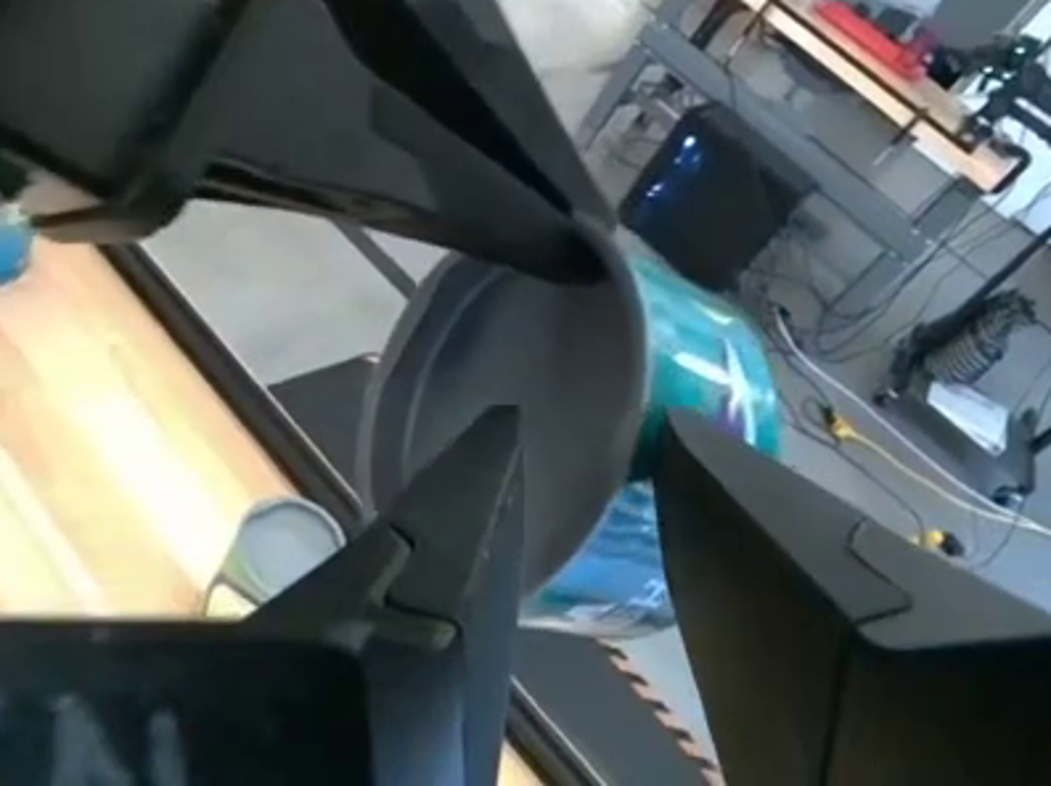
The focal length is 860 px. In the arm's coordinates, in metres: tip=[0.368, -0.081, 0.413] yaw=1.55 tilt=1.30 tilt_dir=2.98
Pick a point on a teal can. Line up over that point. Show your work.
Teal can: at (628, 348)
Going straight down, the gripper lands: below the picture
Error right in the picture ≈ 0.009 m
Error up in the picture ≈ 0.020 m
Picture right, in the arm's axes = (cos(yaw), sin(yaw)) = (cos(1.55), sin(1.55)) = (0.021, 1.000)
Picture up, in the arm's axes = (-sin(yaw), cos(yaw)) = (-1.000, 0.021)
Move = error right × picture right + error up × picture up = 0.009 × (0.021, 1.000) + 0.020 × (-1.000, 0.021) = (-0.020, 0.009) m
Target = tip + move = (0.368, -0.081) + (-0.020, 0.009) = (0.348, -0.072) m
Length of the move = √((-0.020)² + 0.009²) = 0.022 m
Lined up already (within 0.02 m)? 0.022 ≥ 0.02, so no
